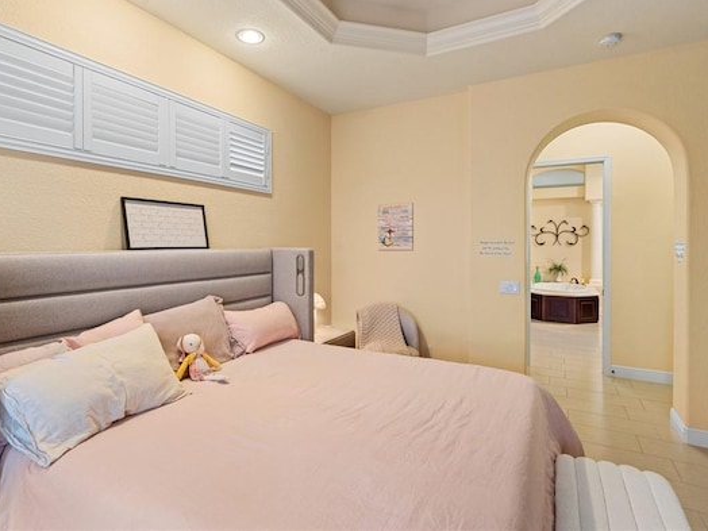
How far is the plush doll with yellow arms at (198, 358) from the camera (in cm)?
200.7
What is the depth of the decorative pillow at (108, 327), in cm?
180.3
